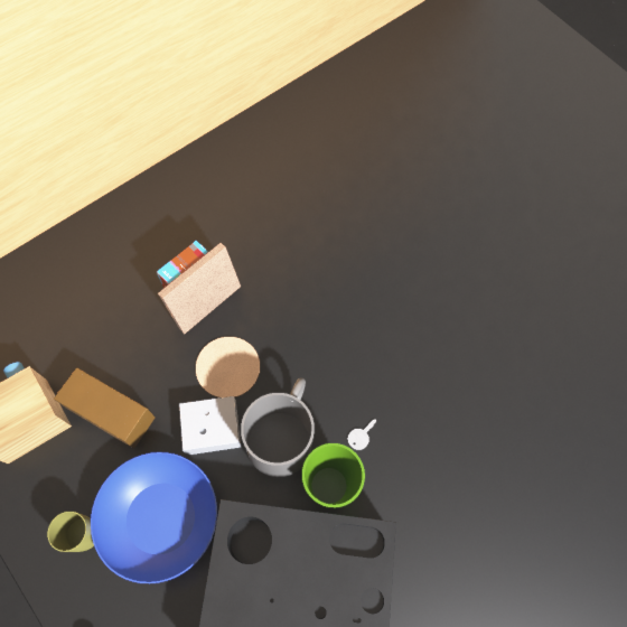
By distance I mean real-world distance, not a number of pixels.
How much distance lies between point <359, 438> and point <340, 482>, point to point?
around 6.4 cm

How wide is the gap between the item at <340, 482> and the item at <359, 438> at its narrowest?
around 3.4 cm

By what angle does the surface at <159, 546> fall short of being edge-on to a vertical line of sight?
around 90°

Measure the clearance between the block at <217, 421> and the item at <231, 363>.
around 0.7 cm

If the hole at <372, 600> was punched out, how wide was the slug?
around 2.7 cm

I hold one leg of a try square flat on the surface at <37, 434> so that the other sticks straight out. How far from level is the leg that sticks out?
around 0°

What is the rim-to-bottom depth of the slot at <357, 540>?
around 1.3 cm

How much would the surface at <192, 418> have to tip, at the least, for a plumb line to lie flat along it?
around 90°

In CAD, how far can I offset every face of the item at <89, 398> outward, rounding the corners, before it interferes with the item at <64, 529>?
around 9.8 cm

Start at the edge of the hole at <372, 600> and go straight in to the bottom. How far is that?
around 0.8 cm

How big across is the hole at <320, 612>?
around 1.3 cm

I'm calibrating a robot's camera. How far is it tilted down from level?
around 67°

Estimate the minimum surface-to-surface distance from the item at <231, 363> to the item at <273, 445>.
around 4.1 cm

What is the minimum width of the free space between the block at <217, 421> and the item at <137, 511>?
around 1.2 cm

